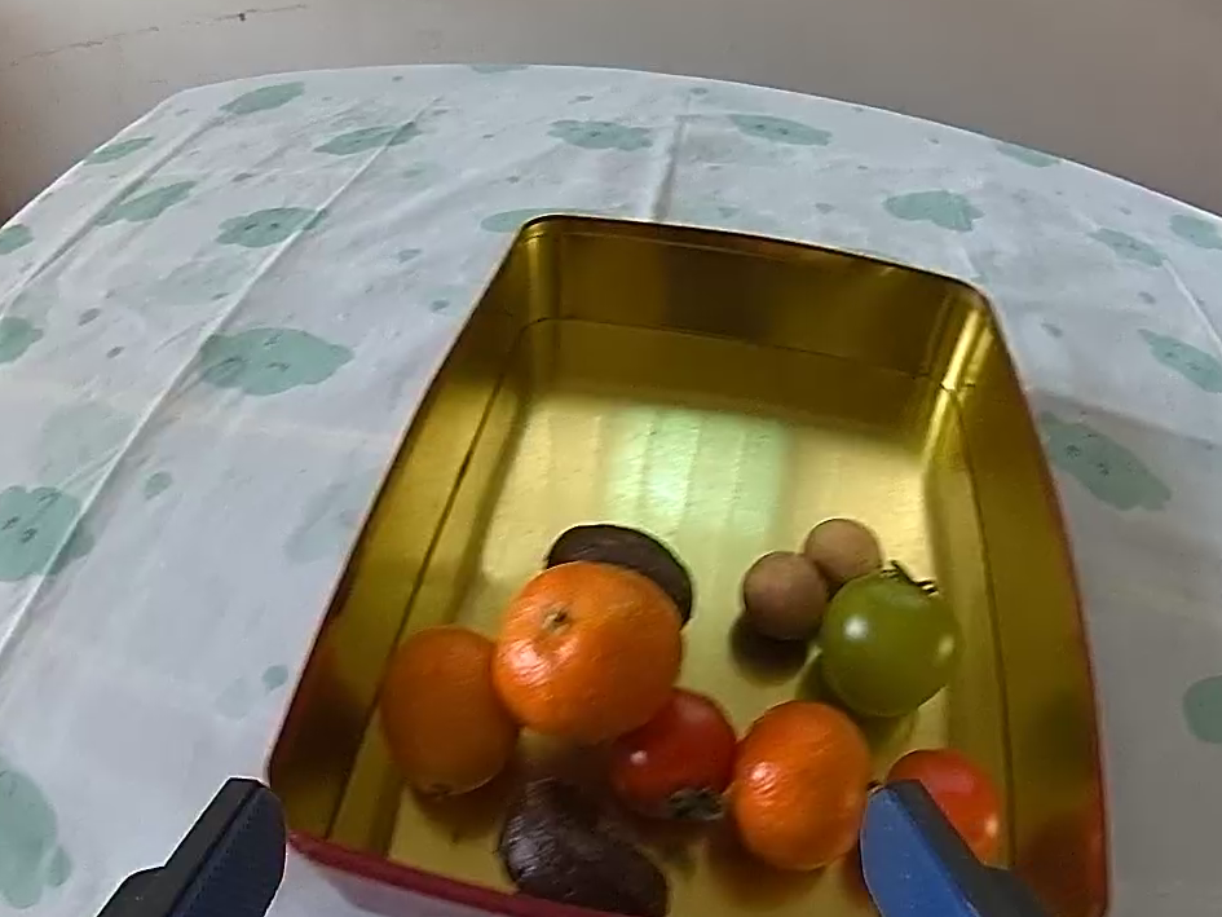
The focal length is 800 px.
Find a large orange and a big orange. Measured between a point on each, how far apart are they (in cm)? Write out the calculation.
Large orange: at (589, 651), depth: about 16.0 cm
Big orange: at (451, 739), depth: about 17.5 cm
Difference across the image: about 3.7 cm
Depth difference = 17.5 - 16.0 = 1.5 cm
Total distance = sqrt(difference across the image^2 + depth difference^2) = sqrt(3.7^2 + 1.5^2) = 4.0 cm
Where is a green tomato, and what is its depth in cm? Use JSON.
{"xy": [890, 633], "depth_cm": 19.0}
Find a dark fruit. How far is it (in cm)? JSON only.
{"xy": [560, 855], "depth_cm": 14.7}
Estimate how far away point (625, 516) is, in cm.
25.0
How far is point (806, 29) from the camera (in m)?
0.800
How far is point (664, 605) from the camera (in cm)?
17.0
